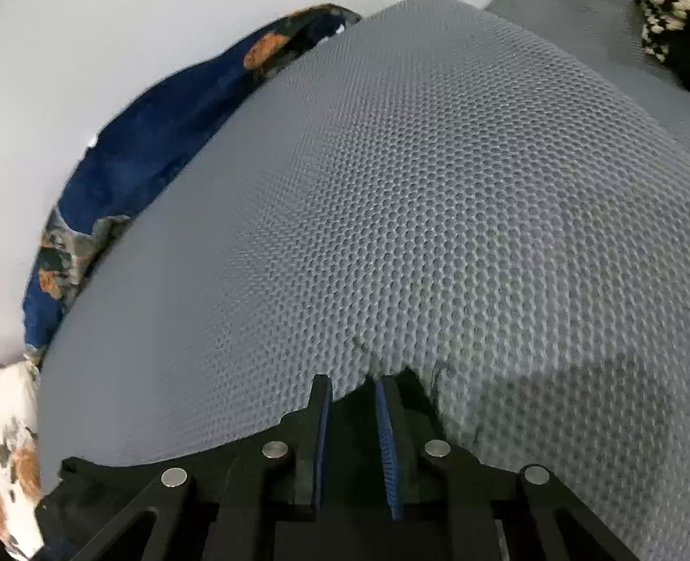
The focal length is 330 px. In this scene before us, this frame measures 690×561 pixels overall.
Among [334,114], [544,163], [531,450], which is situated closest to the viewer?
[531,450]

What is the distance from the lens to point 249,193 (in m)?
0.25

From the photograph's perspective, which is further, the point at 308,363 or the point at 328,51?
the point at 328,51

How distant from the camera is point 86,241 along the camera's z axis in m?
0.39

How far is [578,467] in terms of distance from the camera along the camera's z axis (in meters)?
0.09

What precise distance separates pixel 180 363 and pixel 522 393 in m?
0.23

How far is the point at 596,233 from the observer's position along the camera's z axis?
0.11 meters

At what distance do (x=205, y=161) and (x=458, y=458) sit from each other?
0.36 meters

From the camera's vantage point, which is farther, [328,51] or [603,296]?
[328,51]

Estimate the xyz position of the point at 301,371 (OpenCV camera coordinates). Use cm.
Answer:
(-2.2, 4.6, 16.3)

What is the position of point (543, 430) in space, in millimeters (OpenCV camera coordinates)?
(74, 54, 98)

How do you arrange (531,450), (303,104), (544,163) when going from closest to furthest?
(531,450) < (544,163) < (303,104)

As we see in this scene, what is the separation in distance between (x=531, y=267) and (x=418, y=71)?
0.556ft

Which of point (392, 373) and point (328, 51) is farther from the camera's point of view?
point (328, 51)

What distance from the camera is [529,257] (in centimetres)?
12.5

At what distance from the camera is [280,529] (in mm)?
57

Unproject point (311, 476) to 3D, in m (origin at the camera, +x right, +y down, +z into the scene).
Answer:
(-0.008, 0.047, 0.070)

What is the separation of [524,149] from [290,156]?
0.550ft

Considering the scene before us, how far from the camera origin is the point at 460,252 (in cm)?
14.3

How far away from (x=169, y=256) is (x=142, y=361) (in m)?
0.10

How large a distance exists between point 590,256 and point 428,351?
8.2 cm

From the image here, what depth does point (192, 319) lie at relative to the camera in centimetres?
23.2

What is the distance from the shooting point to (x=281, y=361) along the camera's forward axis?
172mm
